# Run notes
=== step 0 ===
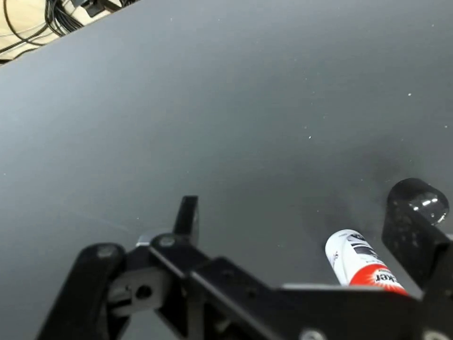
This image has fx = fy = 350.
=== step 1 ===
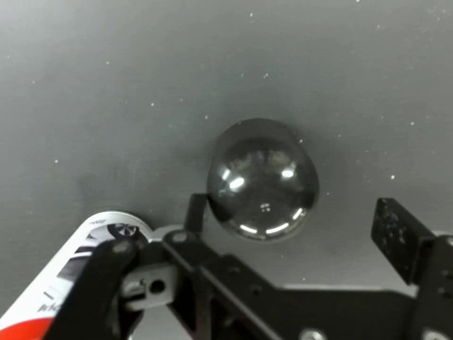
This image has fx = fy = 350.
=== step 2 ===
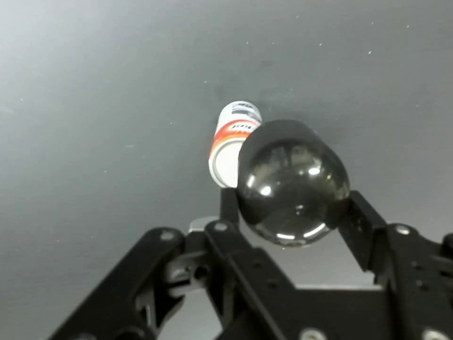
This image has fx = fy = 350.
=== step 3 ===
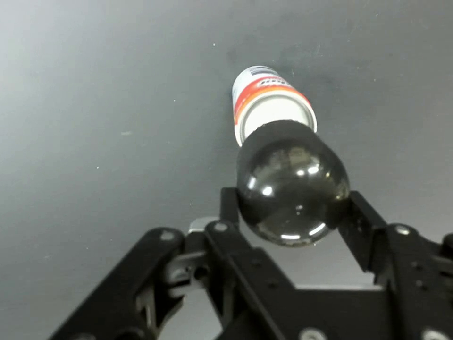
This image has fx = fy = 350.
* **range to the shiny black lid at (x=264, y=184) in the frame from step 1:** 145 mm
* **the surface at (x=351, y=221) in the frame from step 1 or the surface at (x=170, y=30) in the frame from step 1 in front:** The surface at (x=170, y=30) in the frame from step 1
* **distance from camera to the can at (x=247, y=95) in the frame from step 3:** 234 mm
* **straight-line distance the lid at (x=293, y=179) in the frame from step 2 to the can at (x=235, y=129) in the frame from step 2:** 167 mm
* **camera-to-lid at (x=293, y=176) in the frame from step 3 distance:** 145 mm
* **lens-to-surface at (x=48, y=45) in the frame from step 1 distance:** 175 mm
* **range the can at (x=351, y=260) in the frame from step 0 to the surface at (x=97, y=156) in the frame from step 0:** 322 mm
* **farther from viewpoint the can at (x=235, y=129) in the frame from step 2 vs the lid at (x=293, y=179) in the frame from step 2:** The can
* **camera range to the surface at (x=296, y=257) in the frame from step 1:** 216 mm
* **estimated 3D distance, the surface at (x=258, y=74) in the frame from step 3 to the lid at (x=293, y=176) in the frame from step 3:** 160 mm
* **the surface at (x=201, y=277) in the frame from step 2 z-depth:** 118 mm
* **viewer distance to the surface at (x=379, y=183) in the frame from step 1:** 197 mm
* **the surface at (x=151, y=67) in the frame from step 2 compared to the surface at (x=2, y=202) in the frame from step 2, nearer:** The surface at (x=151, y=67) in the frame from step 2
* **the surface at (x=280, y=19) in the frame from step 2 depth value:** 382 mm
